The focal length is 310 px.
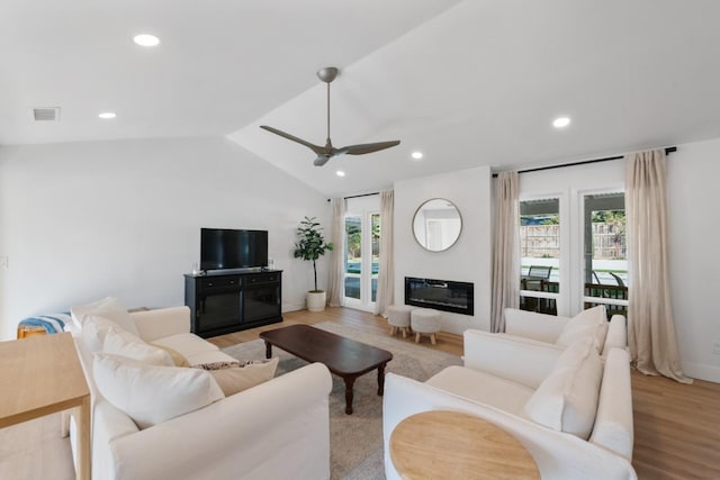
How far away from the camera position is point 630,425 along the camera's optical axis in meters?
1.13

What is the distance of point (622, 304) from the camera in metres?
3.61

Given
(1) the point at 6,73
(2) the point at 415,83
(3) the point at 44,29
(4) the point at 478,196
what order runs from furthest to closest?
(4) the point at 478,196, (2) the point at 415,83, (1) the point at 6,73, (3) the point at 44,29

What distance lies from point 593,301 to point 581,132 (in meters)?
2.05

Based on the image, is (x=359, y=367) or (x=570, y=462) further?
(x=359, y=367)

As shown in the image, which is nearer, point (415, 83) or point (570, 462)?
point (570, 462)

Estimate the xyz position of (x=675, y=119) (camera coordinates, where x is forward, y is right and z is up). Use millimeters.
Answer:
(2871, 2959, 1129)

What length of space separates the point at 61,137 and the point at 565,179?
20.0 ft

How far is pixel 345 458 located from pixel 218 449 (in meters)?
1.02

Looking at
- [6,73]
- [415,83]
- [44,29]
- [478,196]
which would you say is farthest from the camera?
[478,196]

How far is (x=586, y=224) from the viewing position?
3836 millimetres

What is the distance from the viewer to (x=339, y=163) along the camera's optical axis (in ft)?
16.7

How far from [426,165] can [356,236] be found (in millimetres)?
2438

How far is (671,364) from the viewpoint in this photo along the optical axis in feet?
10.2

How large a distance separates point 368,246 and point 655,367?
4410mm

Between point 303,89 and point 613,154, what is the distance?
3613mm

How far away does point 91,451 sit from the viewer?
1.40m

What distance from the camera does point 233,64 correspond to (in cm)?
247

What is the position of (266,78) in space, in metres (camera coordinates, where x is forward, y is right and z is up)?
(2.82, -0.87, 1.49)

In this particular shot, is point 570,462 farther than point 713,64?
No

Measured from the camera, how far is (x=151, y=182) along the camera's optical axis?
440cm

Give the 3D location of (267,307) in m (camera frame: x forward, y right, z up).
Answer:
(5.18, -1.57, -1.14)

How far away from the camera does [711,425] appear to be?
92.6 inches
